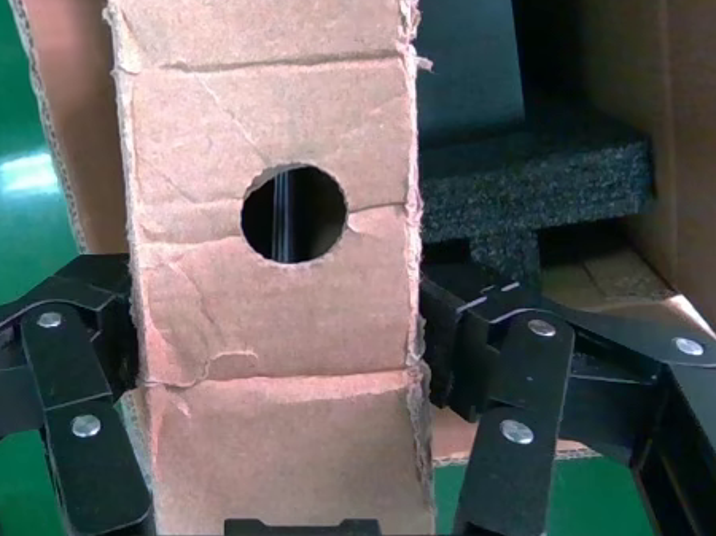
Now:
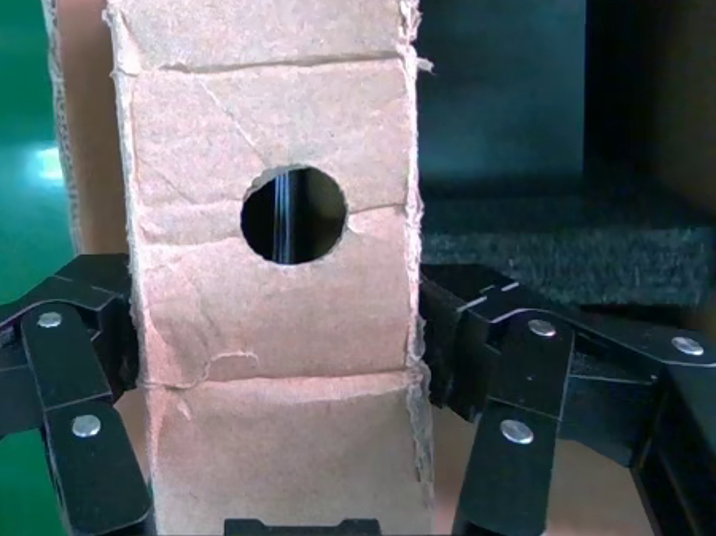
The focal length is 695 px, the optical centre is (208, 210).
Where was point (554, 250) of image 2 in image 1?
[506, 184]
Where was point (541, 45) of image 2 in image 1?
out of view
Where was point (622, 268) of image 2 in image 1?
[568, 190]
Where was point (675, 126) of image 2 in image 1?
[599, 56]
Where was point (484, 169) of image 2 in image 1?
[435, 119]
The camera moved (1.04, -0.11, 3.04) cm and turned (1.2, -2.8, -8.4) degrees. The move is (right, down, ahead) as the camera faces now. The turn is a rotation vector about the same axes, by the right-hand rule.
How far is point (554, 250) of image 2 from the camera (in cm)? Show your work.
In image 1: (506, 184)
Lens distortion: small
Corrected for the turn = (506, 184) rotated by (-1.2, 2.8, 8.4) degrees = (547, 245)
Shift in x = 547 - 554 = -7 px, too small to triangulate
Depth ≈ 37.3 cm
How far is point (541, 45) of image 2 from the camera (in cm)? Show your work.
In image 1: out of view, so can't triangulate
Depth ≈ 44.3 cm
